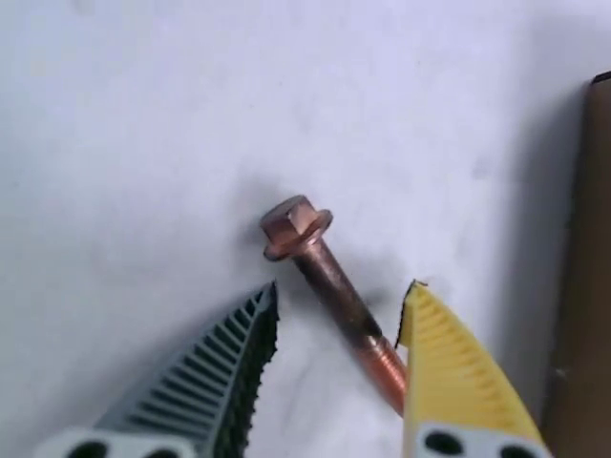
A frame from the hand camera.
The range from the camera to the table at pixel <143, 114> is 10.8 centimeters.
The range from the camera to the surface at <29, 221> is 10.2 centimeters.
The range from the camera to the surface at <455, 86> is 13.7 centimeters.
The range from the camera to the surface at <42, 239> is 10.2 centimeters.
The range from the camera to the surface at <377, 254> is 13.1 centimeters.
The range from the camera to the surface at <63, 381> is 10.4 centimeters.
